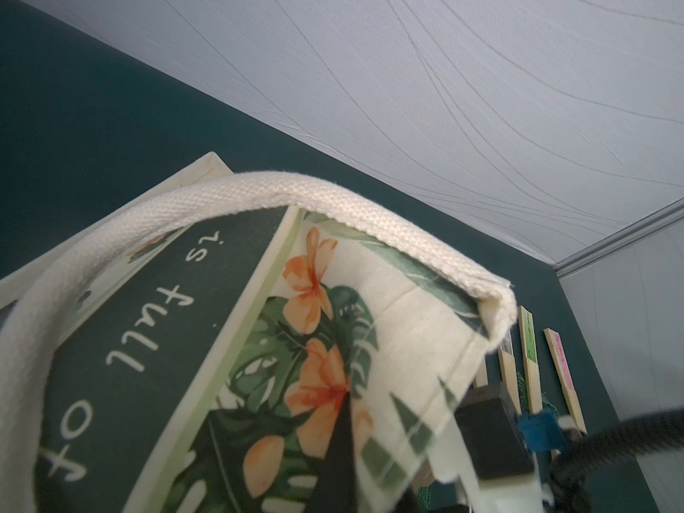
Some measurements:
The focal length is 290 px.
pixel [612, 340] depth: 636 millimeters.
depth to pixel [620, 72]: 388 millimeters.
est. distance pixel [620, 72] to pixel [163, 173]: 648 millimeters.
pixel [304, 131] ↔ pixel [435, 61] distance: 235 millimeters.
